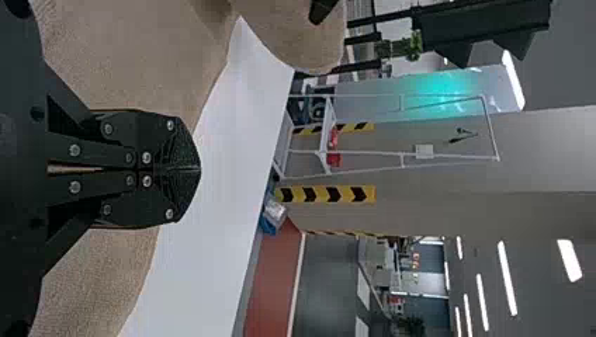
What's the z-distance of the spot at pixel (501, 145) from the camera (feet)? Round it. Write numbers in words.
Seven feet
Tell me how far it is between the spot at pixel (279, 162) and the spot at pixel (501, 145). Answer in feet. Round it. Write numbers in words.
Five feet
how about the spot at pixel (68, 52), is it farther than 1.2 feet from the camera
No
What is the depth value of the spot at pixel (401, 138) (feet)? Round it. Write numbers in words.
Eight feet
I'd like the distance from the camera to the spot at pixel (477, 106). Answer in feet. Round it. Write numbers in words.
Eight feet
